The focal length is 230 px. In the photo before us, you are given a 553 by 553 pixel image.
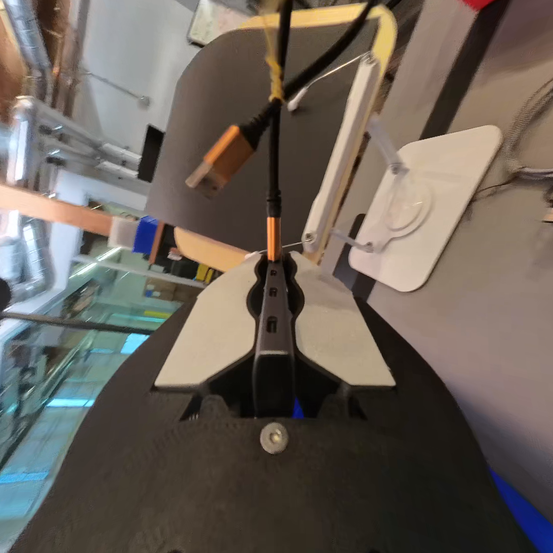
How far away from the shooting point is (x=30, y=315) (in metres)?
1.325

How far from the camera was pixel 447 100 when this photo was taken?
349 mm

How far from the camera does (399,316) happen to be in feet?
1.103

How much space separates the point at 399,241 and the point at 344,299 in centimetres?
32.3

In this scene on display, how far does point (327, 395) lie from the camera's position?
0.066 m

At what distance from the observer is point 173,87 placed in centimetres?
353.9

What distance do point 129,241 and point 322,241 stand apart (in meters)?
1.455

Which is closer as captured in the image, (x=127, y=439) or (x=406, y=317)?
(x=127, y=439)

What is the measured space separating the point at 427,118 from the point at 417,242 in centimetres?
21.6

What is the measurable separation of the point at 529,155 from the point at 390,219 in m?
0.161

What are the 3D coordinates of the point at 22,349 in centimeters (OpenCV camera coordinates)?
(-368.6, 106.0, 336.8)

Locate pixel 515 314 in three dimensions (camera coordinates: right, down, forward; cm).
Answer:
(23.2, 3.7, 22.6)

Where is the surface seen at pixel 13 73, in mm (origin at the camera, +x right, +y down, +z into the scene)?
(-2923, -2254, 2578)

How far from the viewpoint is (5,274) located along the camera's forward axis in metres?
2.544

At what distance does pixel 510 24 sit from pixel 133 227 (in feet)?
5.127

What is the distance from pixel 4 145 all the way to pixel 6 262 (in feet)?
4.026

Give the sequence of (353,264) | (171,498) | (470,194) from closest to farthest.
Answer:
1. (171,498)
2. (470,194)
3. (353,264)

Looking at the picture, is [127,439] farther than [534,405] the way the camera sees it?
No

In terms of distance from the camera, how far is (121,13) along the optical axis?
3.142 m

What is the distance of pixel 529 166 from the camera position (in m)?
0.242

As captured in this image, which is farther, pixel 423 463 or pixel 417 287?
pixel 417 287

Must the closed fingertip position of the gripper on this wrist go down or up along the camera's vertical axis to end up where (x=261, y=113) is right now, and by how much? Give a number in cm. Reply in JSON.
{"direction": "up", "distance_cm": 5.3}

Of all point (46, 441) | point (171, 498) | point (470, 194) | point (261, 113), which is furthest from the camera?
point (46, 441)

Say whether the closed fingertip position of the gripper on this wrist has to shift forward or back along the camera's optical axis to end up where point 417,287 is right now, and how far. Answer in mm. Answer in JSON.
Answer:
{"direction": "forward", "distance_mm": 174}

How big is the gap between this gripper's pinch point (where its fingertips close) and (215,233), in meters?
0.215

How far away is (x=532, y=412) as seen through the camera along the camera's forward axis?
201mm

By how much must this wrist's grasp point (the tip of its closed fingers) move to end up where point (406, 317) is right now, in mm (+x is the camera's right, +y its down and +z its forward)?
(183, 68, 184)
